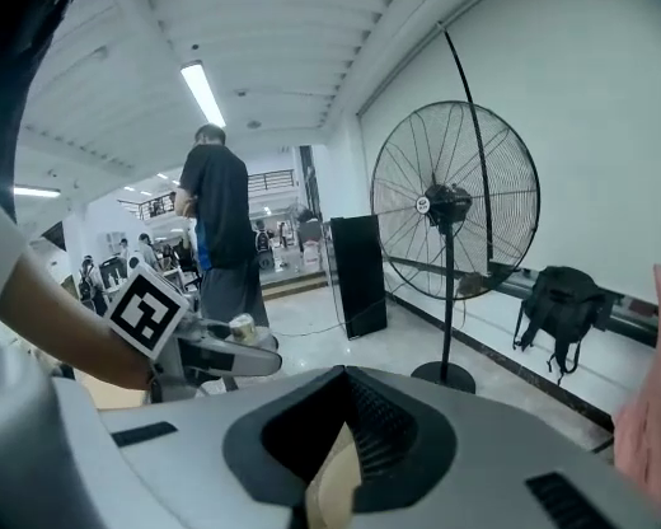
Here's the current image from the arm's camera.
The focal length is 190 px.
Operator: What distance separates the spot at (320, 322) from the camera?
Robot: 2177 mm.
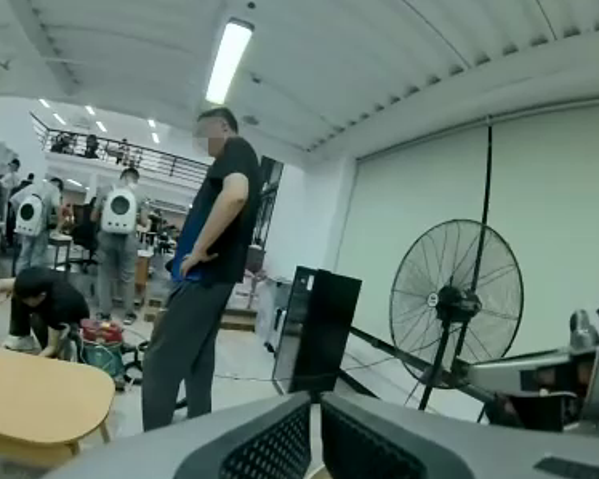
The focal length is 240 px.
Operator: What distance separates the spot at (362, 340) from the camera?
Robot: 2477 mm.
